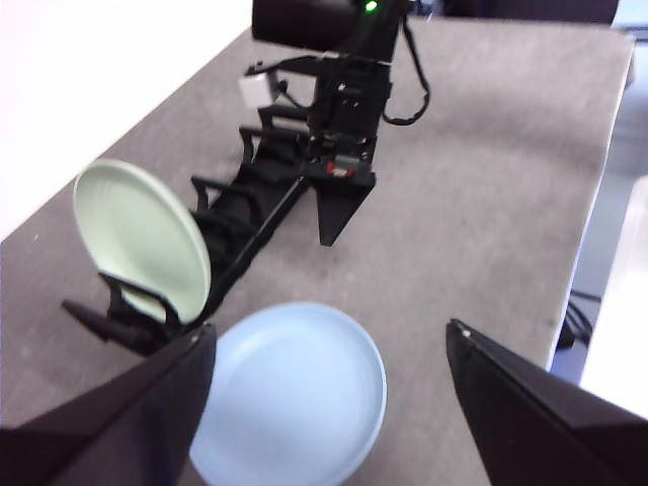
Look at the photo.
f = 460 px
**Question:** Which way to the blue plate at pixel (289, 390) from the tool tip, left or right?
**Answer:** left

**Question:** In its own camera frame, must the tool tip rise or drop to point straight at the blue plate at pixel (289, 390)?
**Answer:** down

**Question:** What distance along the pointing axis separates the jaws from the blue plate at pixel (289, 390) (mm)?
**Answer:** roughly 278 mm

